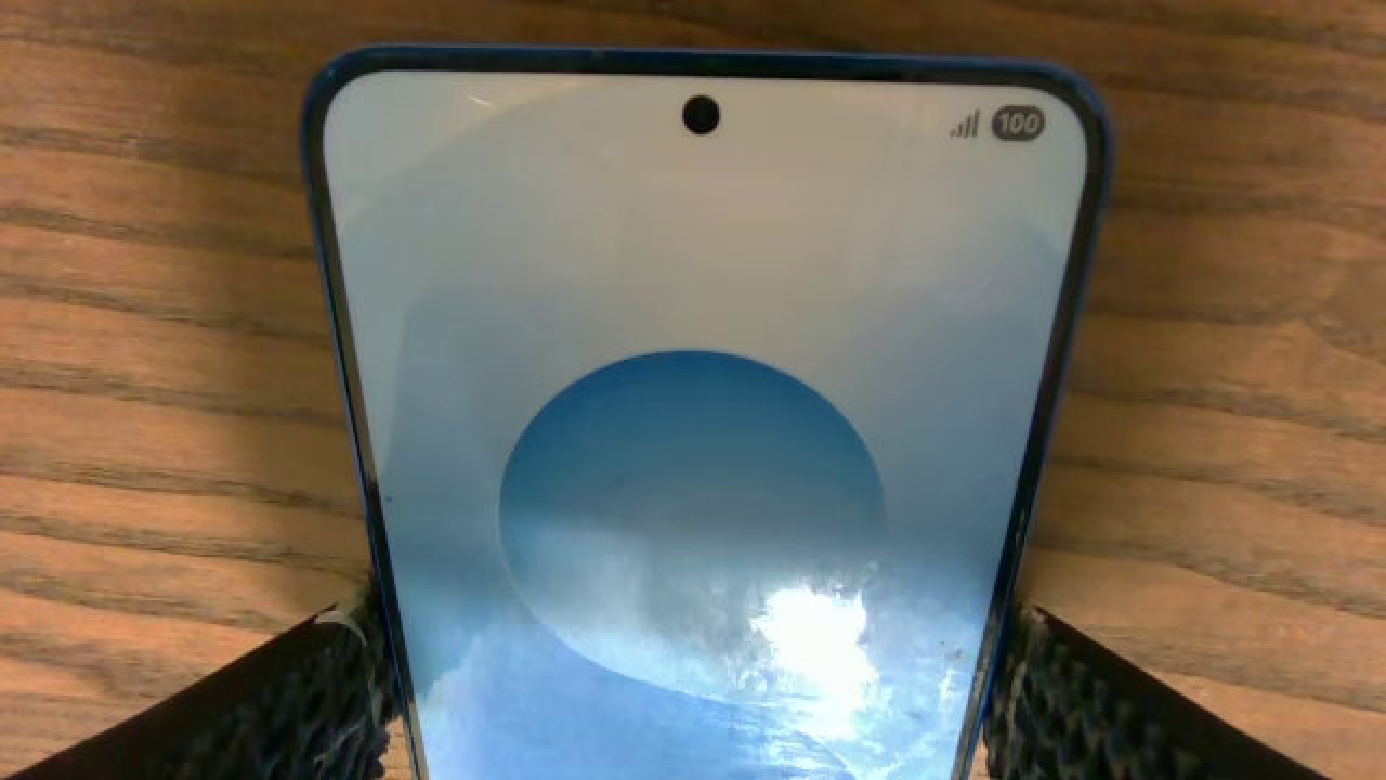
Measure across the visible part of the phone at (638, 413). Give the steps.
Actual size: about 7.7 cm
Opposite edges: (349, 413), (1053, 413)
Size in the image = 1053 - 349 = 704 px
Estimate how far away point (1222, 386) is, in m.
0.082
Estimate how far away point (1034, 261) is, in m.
0.070
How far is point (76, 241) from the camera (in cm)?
7.7
